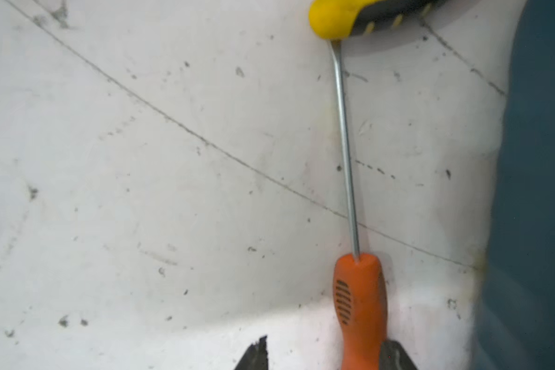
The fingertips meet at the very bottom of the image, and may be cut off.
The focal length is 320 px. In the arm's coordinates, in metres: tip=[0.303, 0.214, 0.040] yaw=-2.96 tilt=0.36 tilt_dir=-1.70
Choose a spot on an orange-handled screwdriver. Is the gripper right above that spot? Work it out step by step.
Orange-handled screwdriver: at (360, 319)
Spot straight below the gripper: (313, 313)
Offset right in the picture ≈ 0.015 m
Offset up in the picture ≈ 0.004 m
Picture right, in the arm's axes = (cos(yaw), sin(yaw)) = (cos(-2.96), sin(-2.96)) = (-0.984, -0.181)
Picture up, in the arm's axes = (-sin(yaw), cos(yaw)) = (0.181, -0.984)
Move = offset right · picture right + offset up · picture up = 0.015 · (-0.984, -0.181) + 0.004 · (0.181, -0.984) = (-0.014, -0.007) m
Goal = tip + move = (0.303, 0.214) + (-0.014, -0.007) = (0.289, 0.207) m
Length of the move = √((-0.014)² + (-0.007)²) = 0.016 m
Lined up (within 0.02 m)? 0.016 < 0.02, so yes
